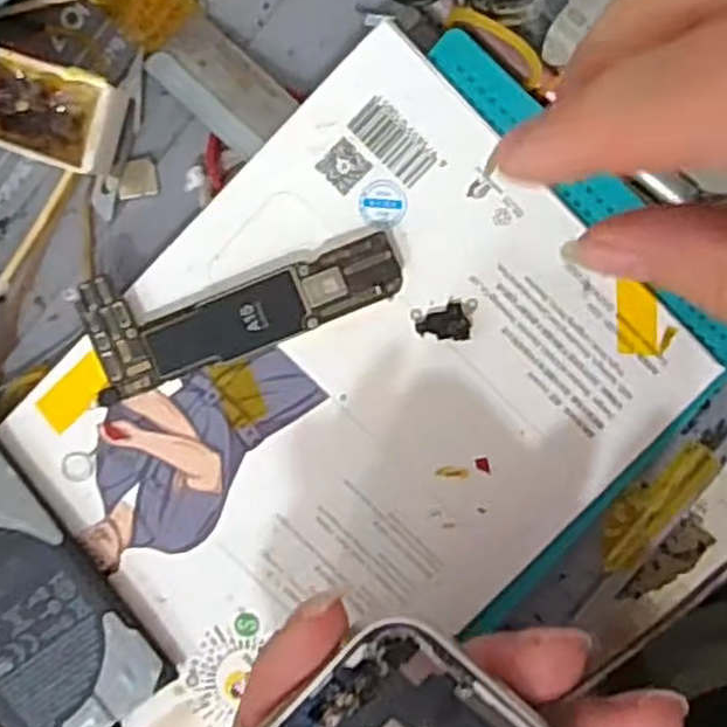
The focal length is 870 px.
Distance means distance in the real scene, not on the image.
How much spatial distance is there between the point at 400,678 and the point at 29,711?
0.101m

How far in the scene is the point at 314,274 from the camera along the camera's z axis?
0.209 m

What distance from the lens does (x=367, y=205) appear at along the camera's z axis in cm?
21.0

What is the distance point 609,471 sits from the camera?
21.9cm

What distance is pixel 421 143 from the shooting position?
20.8cm

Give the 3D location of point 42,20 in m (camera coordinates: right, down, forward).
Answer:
(-0.078, -0.083, 0.210)

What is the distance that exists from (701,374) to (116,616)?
0.158 meters

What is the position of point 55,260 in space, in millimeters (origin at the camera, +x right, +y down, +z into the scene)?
(-77, -26, 218)

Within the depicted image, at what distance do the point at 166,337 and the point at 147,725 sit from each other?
0.329 ft

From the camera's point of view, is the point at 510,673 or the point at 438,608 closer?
the point at 510,673

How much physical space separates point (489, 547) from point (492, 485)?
0.016 m

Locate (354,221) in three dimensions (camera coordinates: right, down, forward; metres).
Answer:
(-0.002, -0.035, 0.211)

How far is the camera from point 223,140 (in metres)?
0.211

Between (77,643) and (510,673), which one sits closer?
(510,673)

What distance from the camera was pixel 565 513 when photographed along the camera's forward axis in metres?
0.220

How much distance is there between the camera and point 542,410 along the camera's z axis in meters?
0.217

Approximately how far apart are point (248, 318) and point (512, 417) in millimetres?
70

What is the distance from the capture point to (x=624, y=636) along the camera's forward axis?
0.771ft

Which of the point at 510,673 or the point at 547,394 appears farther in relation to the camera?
the point at 547,394

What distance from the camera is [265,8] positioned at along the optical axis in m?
0.213

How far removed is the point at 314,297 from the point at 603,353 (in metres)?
0.073
